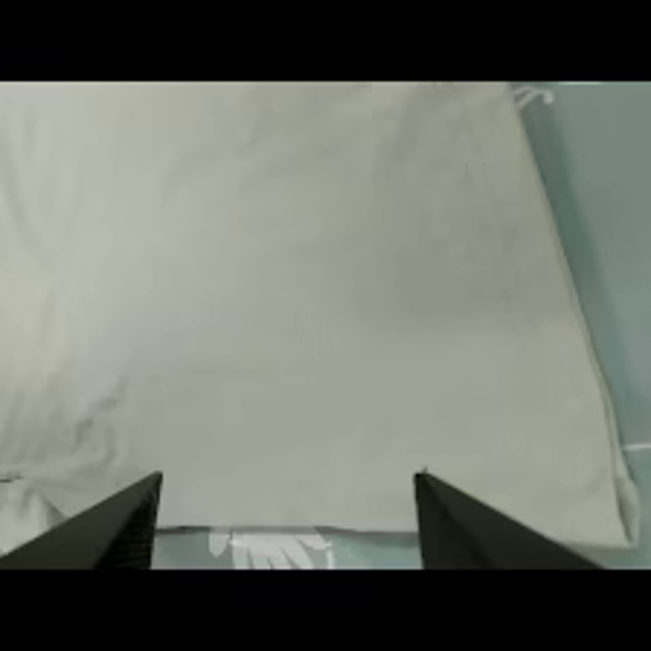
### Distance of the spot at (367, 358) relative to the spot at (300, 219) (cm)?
Approximately 6.7 centimeters

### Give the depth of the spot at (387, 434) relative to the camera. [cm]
Approximately 28.7 centimeters

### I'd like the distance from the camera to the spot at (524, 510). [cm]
Approximately 25.1 centimeters

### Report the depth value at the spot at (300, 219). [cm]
Approximately 29.0 centimeters

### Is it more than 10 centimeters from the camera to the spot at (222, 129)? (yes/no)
Yes

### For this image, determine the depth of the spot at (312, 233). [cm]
Approximately 28.8 centimeters

